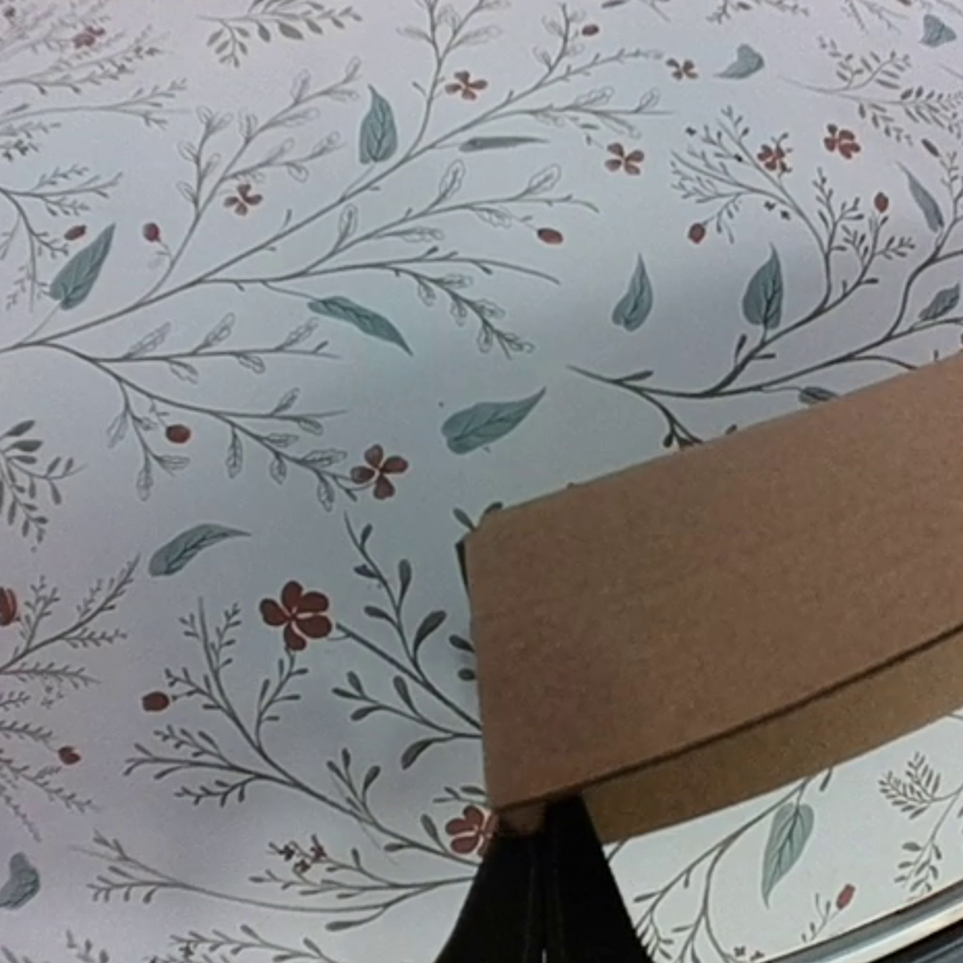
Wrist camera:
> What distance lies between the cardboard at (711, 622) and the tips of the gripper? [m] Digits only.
0.038
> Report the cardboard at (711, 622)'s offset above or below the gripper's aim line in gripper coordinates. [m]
0.027 up
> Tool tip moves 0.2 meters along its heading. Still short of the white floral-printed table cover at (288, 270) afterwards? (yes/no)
No.
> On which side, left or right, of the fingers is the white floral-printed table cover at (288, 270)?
left
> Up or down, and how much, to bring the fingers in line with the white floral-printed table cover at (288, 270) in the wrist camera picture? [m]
0.054 up
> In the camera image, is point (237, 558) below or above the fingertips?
Above.
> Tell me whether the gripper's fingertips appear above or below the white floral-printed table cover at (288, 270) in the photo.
Below.
